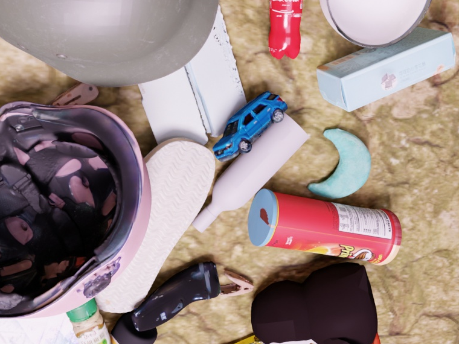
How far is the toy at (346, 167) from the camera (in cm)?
81.7
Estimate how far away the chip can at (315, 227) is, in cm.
81.1
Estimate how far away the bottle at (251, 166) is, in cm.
75.7
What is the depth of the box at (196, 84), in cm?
68.6
